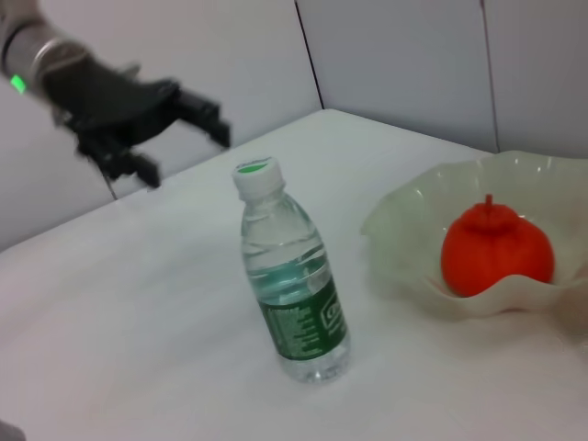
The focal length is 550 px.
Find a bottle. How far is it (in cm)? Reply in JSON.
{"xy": [282, 248], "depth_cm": 37.8}
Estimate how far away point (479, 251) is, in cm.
44.3
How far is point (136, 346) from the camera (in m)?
0.539
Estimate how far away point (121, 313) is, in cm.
59.7
